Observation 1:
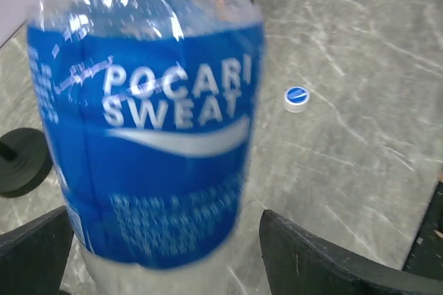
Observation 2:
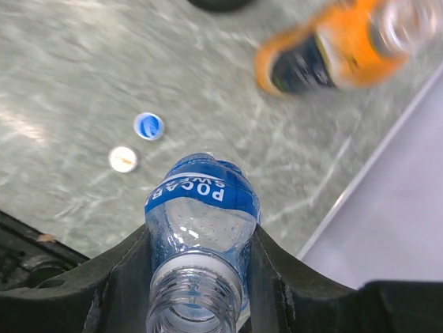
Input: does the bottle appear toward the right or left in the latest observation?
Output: right
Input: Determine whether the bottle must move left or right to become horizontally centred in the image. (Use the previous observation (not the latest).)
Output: right
